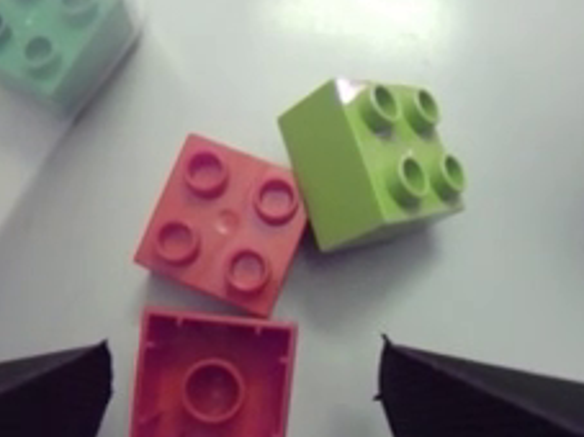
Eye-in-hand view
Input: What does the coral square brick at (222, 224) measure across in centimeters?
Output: around 3.2 centimeters
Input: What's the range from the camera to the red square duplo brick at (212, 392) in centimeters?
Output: around 11.9 centimeters
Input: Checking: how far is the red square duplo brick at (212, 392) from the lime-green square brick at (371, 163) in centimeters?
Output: around 5.7 centimeters
